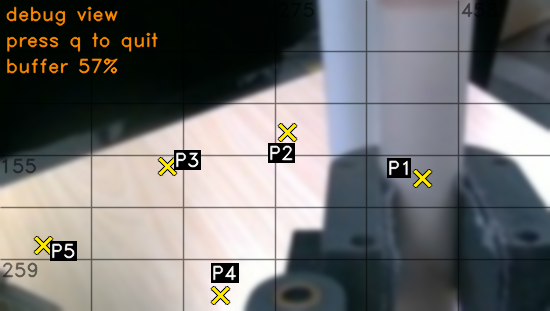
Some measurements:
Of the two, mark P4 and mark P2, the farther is mark P2.
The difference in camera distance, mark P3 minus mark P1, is 464 millimetres.
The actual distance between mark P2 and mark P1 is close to 486 millimetres.
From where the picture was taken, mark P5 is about 494 millimetres away.
